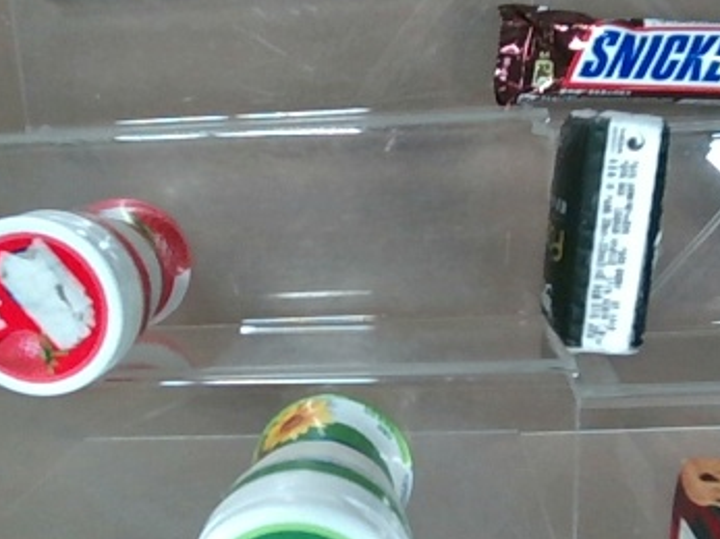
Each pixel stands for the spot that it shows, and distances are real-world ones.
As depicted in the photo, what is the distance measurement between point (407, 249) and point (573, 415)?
0.158 meters

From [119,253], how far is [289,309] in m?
0.169

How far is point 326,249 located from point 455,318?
0.238 feet

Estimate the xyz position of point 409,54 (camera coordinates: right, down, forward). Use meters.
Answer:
(0.024, -0.101, 0.381)

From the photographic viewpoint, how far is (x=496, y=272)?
1.290 feet

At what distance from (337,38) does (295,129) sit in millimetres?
47

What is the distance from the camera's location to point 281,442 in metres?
0.228

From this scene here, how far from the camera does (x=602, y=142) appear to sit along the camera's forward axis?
0.243 meters

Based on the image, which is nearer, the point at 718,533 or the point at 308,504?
the point at 308,504

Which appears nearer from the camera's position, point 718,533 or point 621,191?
point 718,533

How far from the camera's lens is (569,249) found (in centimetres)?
25.6

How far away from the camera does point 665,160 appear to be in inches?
9.60

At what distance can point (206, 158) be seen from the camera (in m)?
0.394

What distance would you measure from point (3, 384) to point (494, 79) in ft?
0.751

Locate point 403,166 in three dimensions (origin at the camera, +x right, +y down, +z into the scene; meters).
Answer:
(0.021, -0.049, 0.389)

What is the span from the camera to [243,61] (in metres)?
0.388

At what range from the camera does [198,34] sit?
1.270 feet

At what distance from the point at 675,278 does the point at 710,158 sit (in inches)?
2.31

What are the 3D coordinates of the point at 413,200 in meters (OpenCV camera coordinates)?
(0.026, -0.033, 0.391)

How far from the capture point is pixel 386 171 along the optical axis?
0.390 m

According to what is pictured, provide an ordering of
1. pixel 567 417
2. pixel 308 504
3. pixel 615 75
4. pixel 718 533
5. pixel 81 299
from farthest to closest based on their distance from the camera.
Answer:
pixel 615 75 → pixel 567 417 → pixel 81 299 → pixel 718 533 → pixel 308 504

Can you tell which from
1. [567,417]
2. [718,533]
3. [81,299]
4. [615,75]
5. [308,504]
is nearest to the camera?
[308,504]

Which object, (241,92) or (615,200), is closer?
(615,200)
